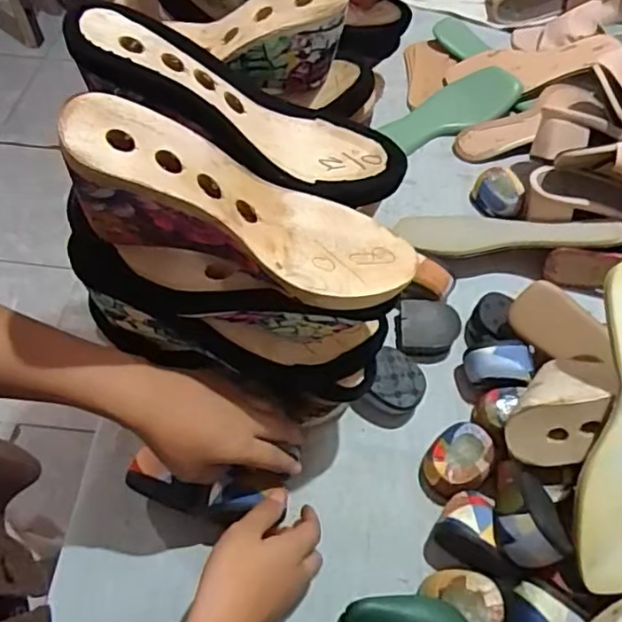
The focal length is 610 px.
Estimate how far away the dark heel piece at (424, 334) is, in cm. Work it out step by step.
Endpoints: (394, 329), (461, 329)
True size ~ 6.8 cm
Size in pixels = 461 - 394 = 67 px
Depth = focal length * true size / size in pixels = 610 * 6.8 / 67 = 61.9 cm
